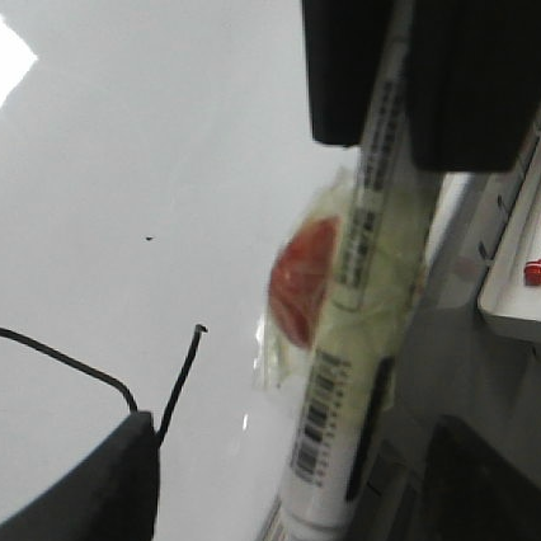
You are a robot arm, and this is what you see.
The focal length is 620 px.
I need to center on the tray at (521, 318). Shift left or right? It's right for the tray at (521, 318).
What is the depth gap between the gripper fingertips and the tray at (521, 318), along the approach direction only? Close to 24.8 centimeters.
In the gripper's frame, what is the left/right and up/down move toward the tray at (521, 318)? It's 14.2 centimeters right and 8.3 centimeters down in the gripper's frame.
